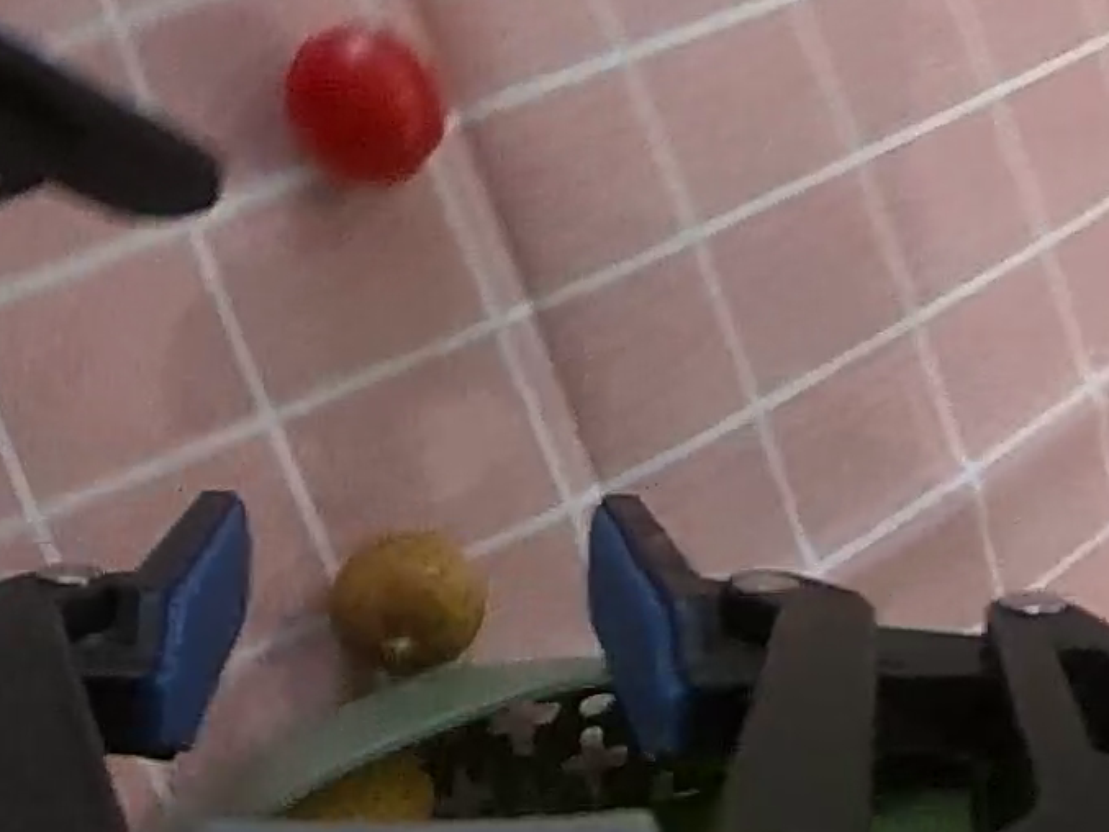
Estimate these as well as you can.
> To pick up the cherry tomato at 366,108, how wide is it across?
0.030 m
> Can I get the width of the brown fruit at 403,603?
0.027 m
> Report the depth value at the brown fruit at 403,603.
0.200 m
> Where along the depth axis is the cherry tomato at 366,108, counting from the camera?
0.208 m
